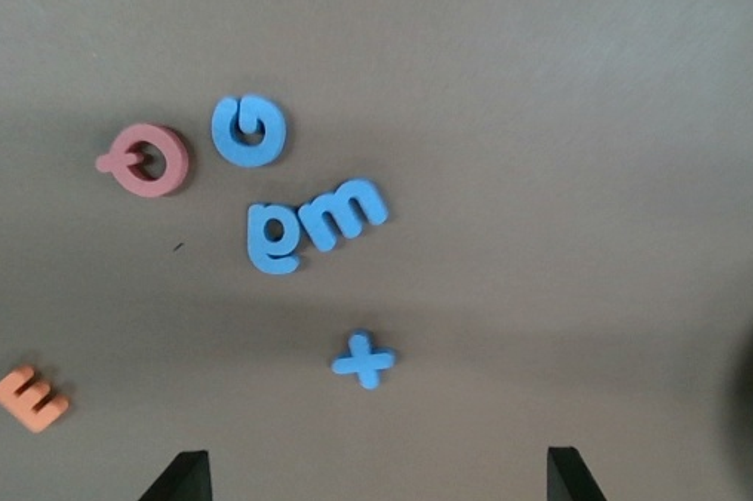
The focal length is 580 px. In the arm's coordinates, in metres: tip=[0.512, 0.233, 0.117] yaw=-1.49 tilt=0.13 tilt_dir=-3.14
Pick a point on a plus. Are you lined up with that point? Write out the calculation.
Plus: at (365, 362)
Spot straight below the gripper: (395, 310)
Gap right in the image: about -0.015 m
Gap up in the image: about -0.024 m
Image right, in the arm's axes = (cos(yaw), sin(yaw)) = (cos(-1.49), sin(-1.49)) = (0.081, -0.997)
Image up, in the arm's axes = (-sin(yaw), cos(yaw)) = (0.997, 0.081)
Move = gap right * image right + gap up * image up = -0.015 * (0.081, -0.997) + (-0.024) * (0.997, 0.081) = (-0.025, 0.013) m
New position = tip + move = (0.512, 0.233) + (-0.025, 0.013) = (0.487, 0.246) m
Distance to move = sqrt((-0.025)^2 + 0.013^2) = 0.028 m
Lined up (within 0.02 m)? 0.028 >= 0.02, so no
